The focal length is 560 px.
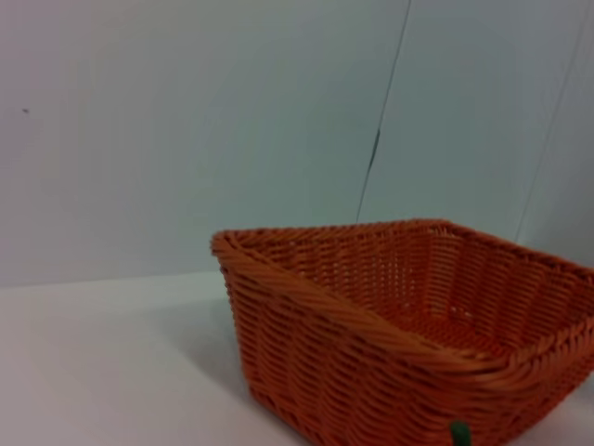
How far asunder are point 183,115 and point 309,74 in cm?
13.2

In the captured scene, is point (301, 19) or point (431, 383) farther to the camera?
point (301, 19)

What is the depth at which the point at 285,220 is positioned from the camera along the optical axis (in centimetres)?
58.6

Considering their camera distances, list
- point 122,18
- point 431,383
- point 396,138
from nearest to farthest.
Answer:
point 431,383 → point 122,18 → point 396,138

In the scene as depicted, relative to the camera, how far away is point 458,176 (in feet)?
2.398

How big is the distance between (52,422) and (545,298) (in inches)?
16.41

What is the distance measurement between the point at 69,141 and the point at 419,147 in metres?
0.393

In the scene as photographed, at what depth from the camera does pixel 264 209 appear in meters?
0.565

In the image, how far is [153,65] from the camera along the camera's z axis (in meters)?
0.449

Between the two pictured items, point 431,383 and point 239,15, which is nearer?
point 431,383

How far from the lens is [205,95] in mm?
483

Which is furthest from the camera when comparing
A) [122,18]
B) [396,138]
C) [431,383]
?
[396,138]

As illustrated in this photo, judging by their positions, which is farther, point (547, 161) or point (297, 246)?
point (547, 161)

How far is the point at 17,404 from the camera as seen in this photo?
0.327 m

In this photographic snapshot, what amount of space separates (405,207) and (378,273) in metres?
0.193

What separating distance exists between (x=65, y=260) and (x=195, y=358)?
0.144 metres

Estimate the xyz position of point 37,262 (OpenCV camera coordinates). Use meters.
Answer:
(-0.201, 0.029, 0.453)

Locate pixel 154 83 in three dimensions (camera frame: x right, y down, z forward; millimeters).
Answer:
(-109, -114, 455)

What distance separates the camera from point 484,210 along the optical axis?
801mm

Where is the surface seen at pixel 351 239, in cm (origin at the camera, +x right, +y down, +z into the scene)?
(5.2, 1.2, 48.2)

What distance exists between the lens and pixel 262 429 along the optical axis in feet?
1.152

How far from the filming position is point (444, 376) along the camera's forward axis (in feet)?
0.853

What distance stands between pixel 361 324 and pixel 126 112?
0.892 feet
